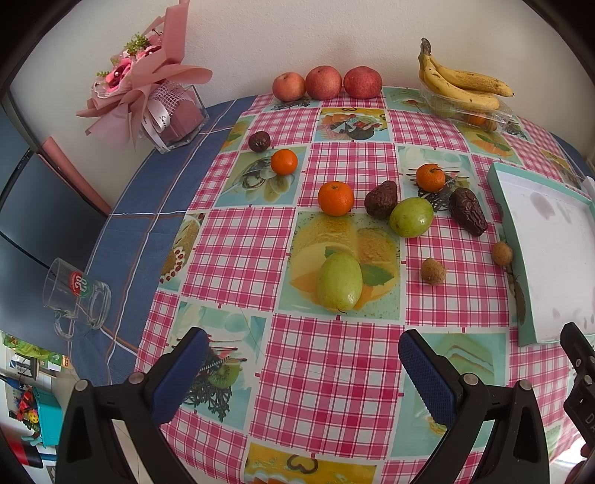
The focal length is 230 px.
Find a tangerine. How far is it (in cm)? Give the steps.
Location: (335, 195)
Edge pixels: (317, 198), (354, 198)
Size in pixels = 354 − 317 = 37 px
Real size ≈ 3.8 cm
Distance from the camera = focal length × real size / size in pixels = 230 × 3.8 / 37 = 23.6 cm
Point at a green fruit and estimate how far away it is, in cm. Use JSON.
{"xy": [412, 217], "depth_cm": 19.0}
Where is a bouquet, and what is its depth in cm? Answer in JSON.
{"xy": [145, 96], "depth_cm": 21.8}
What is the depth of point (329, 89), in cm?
34.3
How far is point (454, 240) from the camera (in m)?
0.203
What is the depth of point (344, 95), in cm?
37.6
